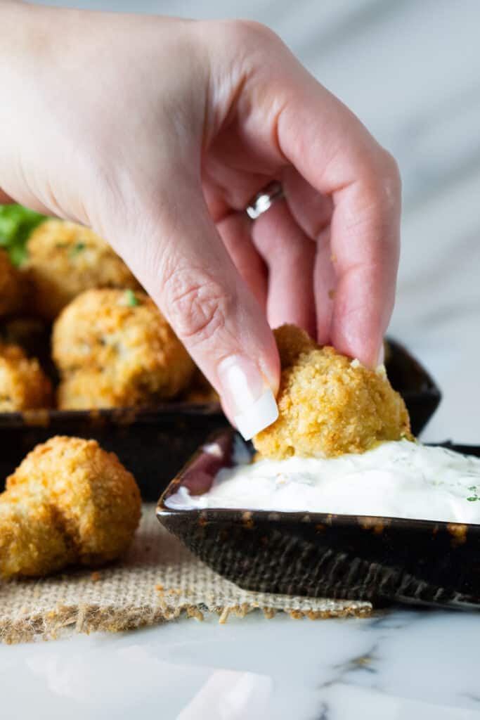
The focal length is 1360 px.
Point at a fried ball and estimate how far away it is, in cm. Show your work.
Pixel: (329, 402)
Edges: (280, 388), (409, 428)
Apparent size = √((409 - 280)² + (428 - 388)²) = 135 px
Real size ≈ 3.2 cm
Distance from the camera = focal length · real size / apparent size = 1360 · 3.2 / 135 = 32.2 cm
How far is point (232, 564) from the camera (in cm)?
30.6
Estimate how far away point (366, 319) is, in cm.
33.6
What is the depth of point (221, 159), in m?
0.374
